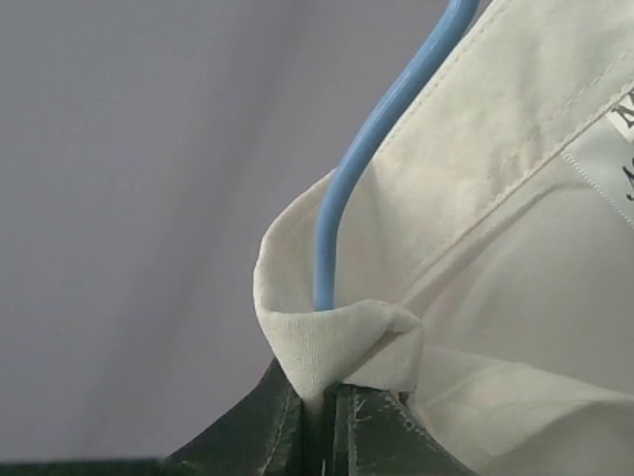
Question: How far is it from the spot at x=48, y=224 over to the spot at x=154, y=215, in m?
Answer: Approximately 0.099 m.

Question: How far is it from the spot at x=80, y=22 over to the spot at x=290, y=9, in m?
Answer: Approximately 0.193 m.

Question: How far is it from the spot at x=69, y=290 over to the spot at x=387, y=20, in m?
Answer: Approximately 0.427 m.

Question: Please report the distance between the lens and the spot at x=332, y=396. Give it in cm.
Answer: 10.4 cm or so.

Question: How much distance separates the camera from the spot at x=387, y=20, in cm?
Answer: Around 61.6 cm.

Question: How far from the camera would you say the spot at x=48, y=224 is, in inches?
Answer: About 23.6 in.

